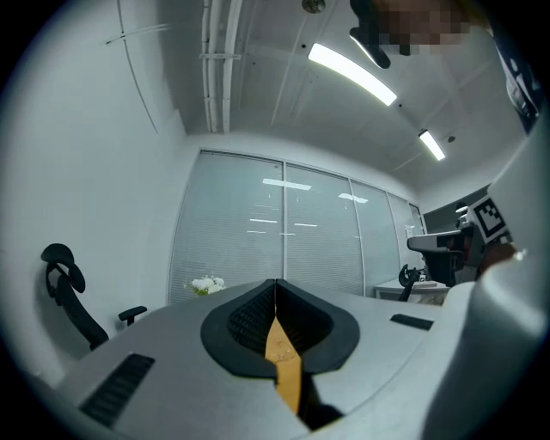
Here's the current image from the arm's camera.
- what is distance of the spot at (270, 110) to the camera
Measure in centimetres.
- It's about 195.8cm away.
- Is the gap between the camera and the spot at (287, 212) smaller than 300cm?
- Yes.
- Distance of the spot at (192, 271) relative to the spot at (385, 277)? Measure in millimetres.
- About 2538mm.
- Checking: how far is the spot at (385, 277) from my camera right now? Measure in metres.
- I'd estimate 1.525m.
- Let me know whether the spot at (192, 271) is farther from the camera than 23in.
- Yes.
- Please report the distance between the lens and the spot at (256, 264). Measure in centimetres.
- About 119.4cm.
